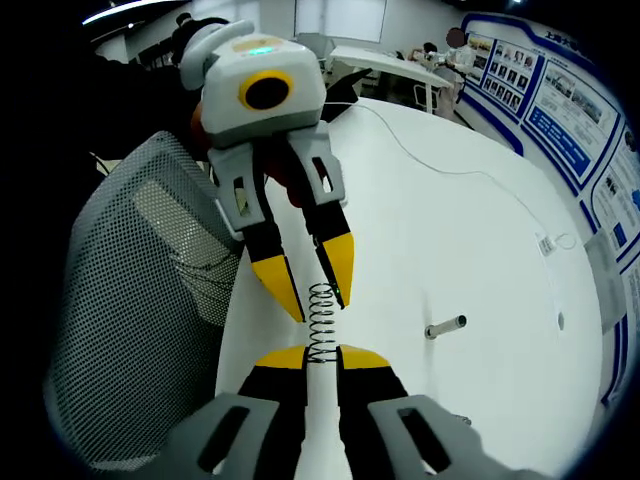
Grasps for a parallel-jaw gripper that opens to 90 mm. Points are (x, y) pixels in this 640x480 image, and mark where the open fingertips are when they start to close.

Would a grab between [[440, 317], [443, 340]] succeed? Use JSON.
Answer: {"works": true}

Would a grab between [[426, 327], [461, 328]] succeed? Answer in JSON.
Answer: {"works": true}

